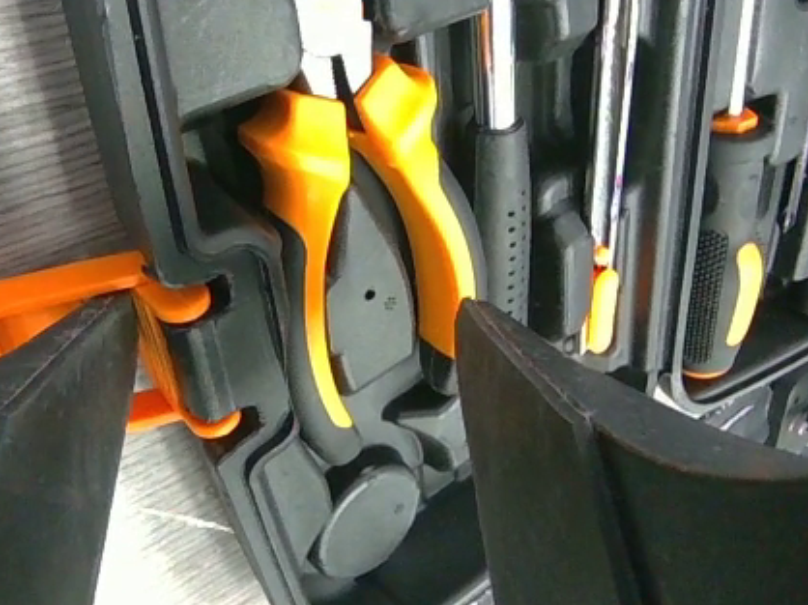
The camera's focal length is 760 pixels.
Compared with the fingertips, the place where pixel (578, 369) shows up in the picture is lower.
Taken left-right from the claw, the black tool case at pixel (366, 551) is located 18 mm to the right.
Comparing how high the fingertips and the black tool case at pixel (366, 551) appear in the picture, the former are higher.
